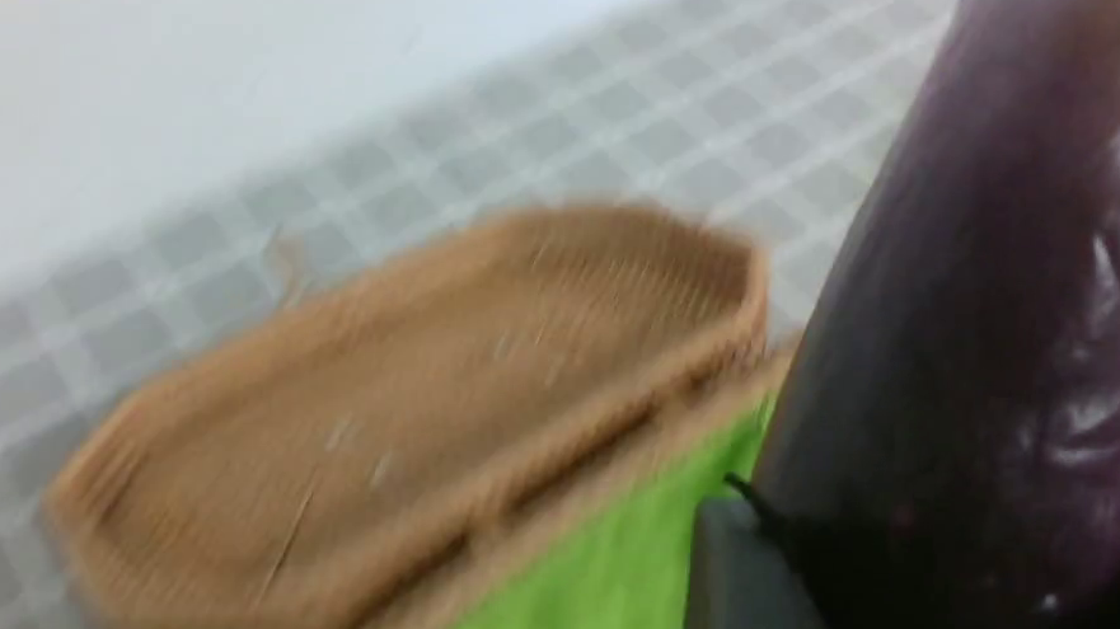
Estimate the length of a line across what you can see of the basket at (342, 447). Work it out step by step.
True size ≈ 29.0 cm
Edges: (96, 612), (713, 231)
Size in pixels = √((713 − 96)² + (612 − 231)²) = 725 px
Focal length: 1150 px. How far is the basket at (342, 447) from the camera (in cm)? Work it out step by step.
Distance = focal length × true size ÷ size in pixels = 1150 × 29.0 ÷ 725 = 46.0 cm
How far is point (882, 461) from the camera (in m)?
0.096
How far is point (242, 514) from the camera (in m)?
0.420
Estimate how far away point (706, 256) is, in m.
0.499
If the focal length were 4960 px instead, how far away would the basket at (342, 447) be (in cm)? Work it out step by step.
Distance = focal length × true size ÷ size in pixels = 4960 × 29.0 ÷ 725 = 198.4 cm
